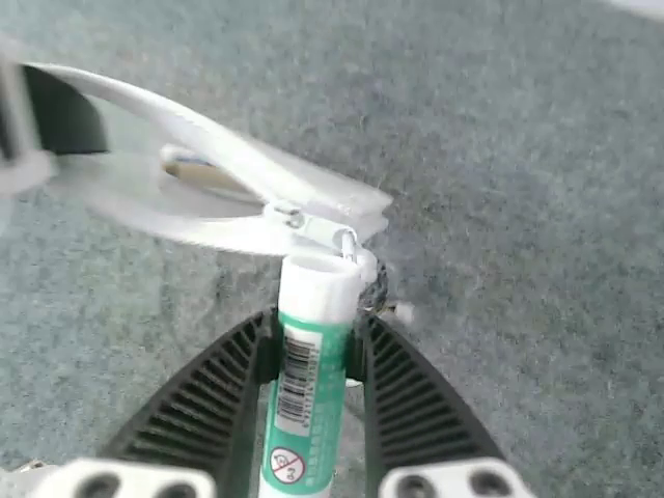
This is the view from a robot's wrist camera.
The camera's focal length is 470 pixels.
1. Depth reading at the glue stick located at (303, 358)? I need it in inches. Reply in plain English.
Maybe 4.9 in.
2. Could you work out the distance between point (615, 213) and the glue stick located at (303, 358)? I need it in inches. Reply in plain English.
The distance is about 12.4 in.
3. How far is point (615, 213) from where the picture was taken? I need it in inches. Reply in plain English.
13.7 in from the camera.
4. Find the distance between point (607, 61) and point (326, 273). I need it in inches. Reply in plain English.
Straight line: 15.2 in.
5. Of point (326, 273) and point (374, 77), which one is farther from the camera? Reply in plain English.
I think point (374, 77).
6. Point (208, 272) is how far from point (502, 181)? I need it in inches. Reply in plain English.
Roughly 9.3 in.
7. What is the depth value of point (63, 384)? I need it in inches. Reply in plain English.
Depth: 13.3 in.
